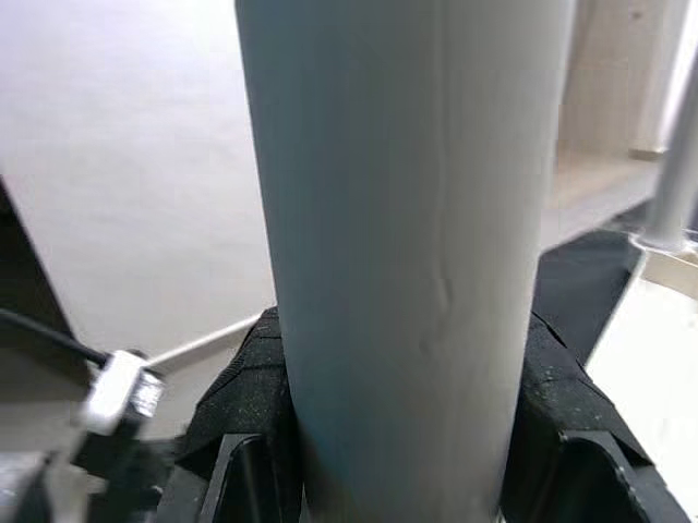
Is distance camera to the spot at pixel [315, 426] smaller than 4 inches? Yes.
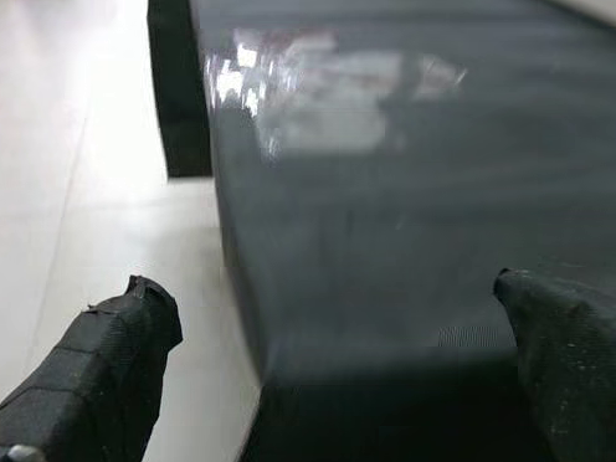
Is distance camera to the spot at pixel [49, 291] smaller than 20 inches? No.
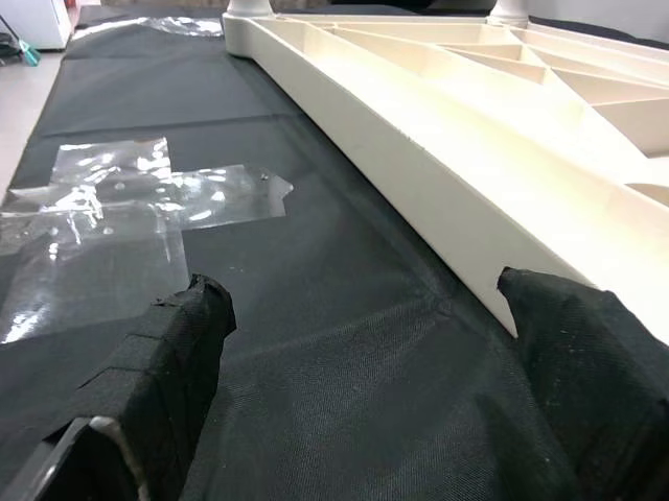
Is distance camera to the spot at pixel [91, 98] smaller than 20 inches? Yes.
